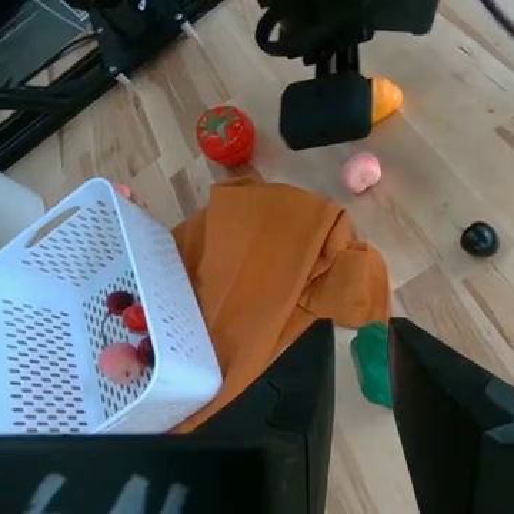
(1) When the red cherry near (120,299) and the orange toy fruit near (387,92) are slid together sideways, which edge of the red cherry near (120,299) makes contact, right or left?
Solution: right
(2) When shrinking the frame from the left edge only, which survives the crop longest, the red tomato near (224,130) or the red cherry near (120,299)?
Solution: the red tomato
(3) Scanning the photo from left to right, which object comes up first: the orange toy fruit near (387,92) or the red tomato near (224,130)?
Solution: the red tomato
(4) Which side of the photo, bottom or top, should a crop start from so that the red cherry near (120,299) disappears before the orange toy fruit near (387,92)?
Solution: bottom
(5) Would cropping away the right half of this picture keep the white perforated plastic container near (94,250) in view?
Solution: yes
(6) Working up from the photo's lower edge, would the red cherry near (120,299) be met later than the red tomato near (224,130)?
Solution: no
